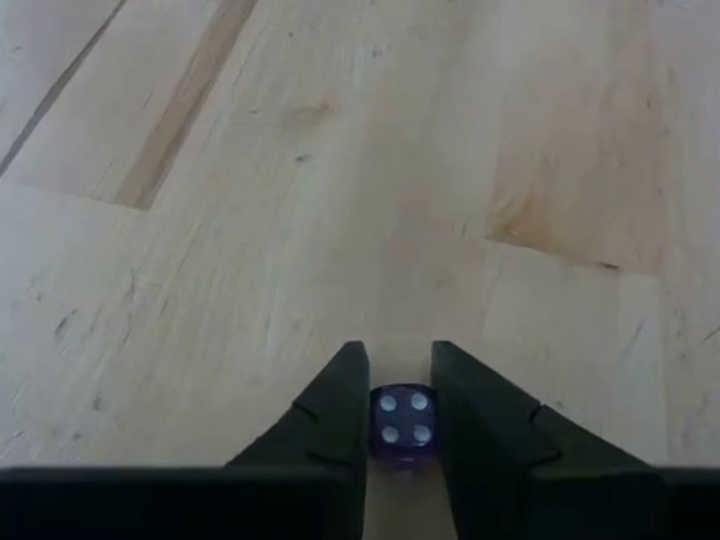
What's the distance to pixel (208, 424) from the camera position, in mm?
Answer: 96 mm.
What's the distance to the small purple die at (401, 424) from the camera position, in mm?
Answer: 89 mm.
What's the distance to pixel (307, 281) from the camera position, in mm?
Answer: 110 mm.
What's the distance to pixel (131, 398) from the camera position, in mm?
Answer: 98 mm.
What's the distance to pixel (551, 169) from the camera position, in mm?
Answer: 125 mm.
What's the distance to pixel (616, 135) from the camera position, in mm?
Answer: 130 mm.
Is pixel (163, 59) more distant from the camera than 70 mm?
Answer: Yes.
